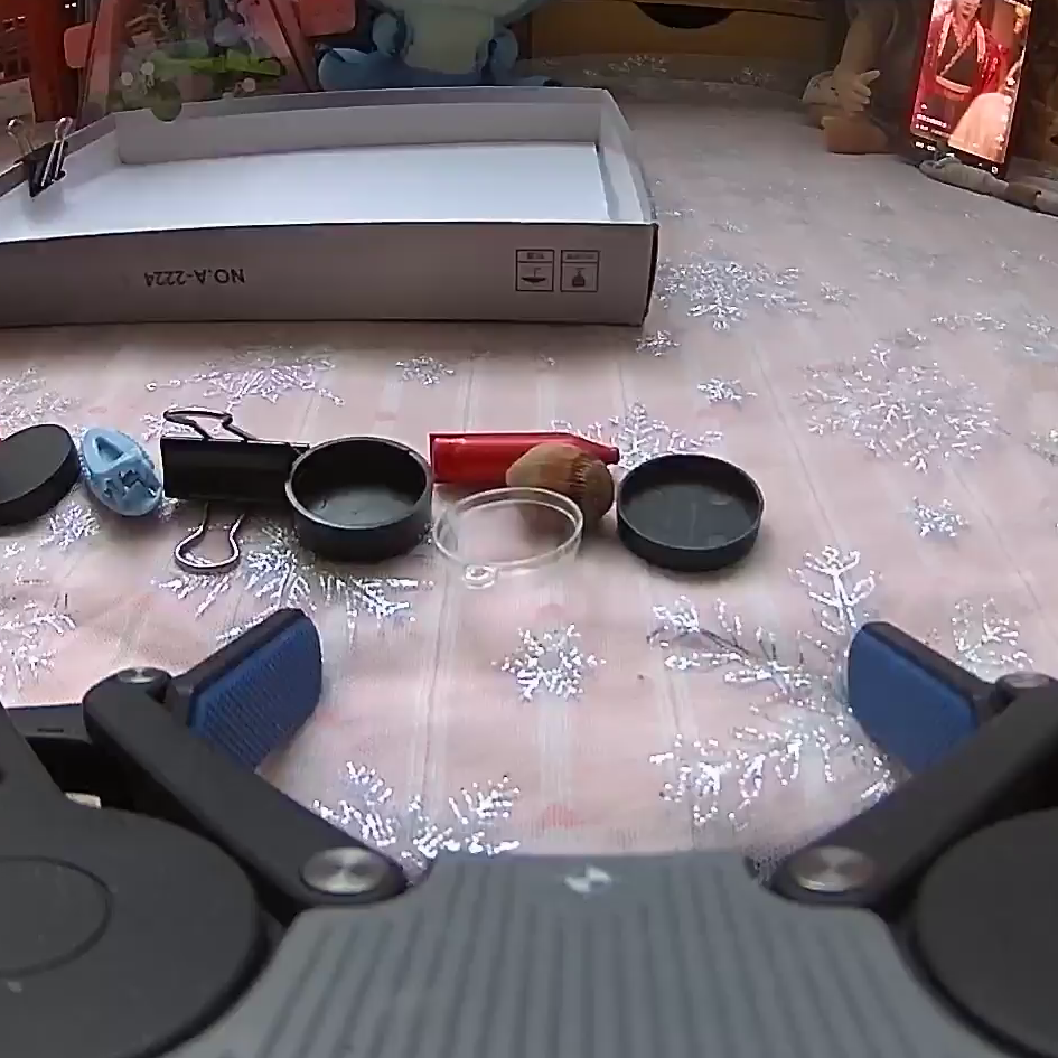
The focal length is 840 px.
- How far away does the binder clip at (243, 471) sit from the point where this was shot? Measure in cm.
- 17.9 centimetres
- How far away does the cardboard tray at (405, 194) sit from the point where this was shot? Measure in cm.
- 36.9 centimetres
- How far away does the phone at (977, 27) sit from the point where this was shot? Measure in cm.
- 45.8 centimetres
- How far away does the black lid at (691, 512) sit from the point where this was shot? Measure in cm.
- 18.8 centimetres
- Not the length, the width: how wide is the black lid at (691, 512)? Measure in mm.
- 33 millimetres
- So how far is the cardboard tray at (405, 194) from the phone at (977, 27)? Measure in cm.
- 38.2 centimetres
